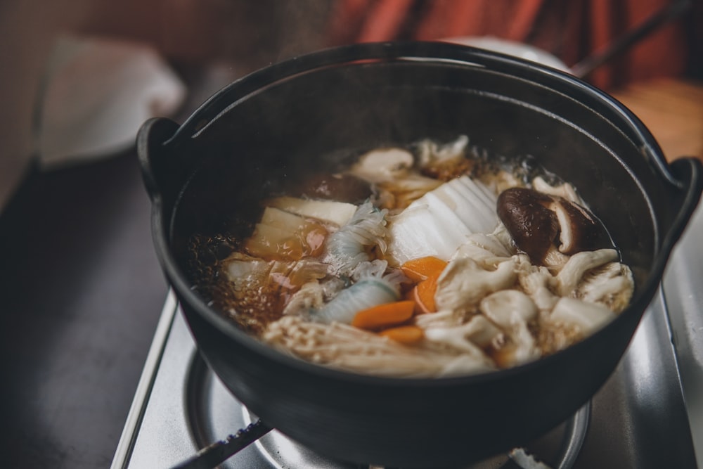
Question: What is the distance between the carrot slice at (384, 315) and the sliced vegetable at (442, 221), measured point to point (centimeters)? Answer in a sentence.
Answer: The direct distance between the carrot slice at (384, 315) and the sliced vegetable at (442, 221) works out to 7.5 centimeters.

Question: How far back from the lens is the sliced vegetable at (442, 221) (centimeters)? Answer in a sentence.
Answer: From the lens, the sliced vegetable at (442, 221) is about 44.8 centimeters away.

Question: Depth reading at the carrot slice at (384, 315) (centimeters)? Answer in a sentence.
Answer: From where the picture was taken, the carrot slice at (384, 315) is about 39.4 centimeters away.

Question: Which is nearest the camera out of the surface at (61, 368) and the surface at (479, 73)? Answer in a sentence.
Answer: Out of the surface at (61, 368) and the surface at (479, 73), closest to the camera is the surface at (479, 73).

Question: How far apart, point to point, are the surface at (61, 368) and the surface at (370, 88) (centimeters)? Answer in a sentence.
Answer: A straight line from the surface at (61, 368) to the surface at (370, 88) would be 25.0 centimeters long.

